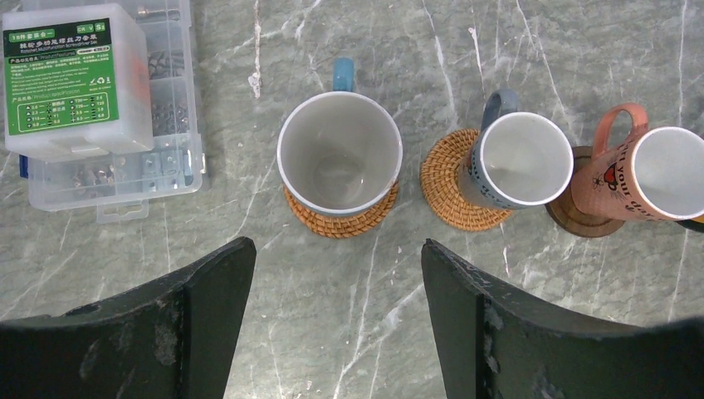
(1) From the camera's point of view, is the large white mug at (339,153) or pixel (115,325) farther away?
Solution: the large white mug at (339,153)
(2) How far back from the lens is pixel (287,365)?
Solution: 0.319 m
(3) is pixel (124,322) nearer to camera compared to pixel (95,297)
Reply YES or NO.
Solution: YES
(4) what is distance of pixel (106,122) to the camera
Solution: 0.253 m
